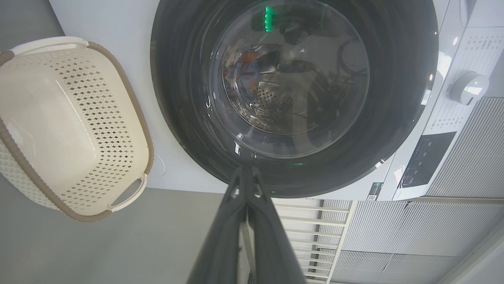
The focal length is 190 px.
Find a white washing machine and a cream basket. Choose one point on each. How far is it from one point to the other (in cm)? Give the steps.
White washing machine: at (245, 61), depth ≈ 35.6 cm
Cream basket: at (76, 145), depth ≈ 42.0 cm
Offset across the image ≈ 41.7 cm
Depth offset = 42.0 - 35.6 = 6.4 cm
Straight-line distance = sqrt(offset across the image^2 + depth offset^2) = sqrt(41.7^2 + 6.4^2) = 42.2 cm
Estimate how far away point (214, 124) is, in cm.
39.8
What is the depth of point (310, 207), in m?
1.524
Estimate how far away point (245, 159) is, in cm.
42.7
